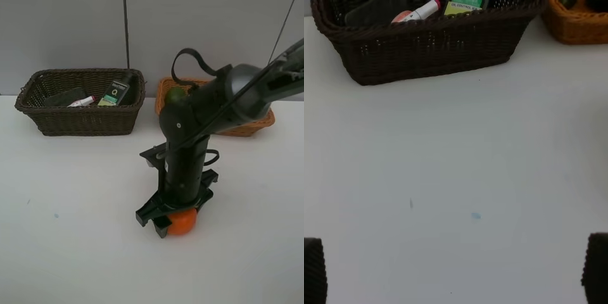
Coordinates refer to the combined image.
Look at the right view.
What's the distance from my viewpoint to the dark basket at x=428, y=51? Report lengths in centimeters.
Close to 50.8 centimeters.
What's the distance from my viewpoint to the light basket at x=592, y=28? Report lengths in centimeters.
Close to 58.4 centimeters.
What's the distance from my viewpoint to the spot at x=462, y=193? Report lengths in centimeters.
Close to 43.9 centimeters.
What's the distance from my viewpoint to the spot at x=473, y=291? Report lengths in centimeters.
Close to 37.2 centimeters.
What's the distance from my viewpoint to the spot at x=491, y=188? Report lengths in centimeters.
Close to 44.7 centimeters.
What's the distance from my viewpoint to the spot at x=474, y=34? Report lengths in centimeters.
Close to 50.4 centimeters.
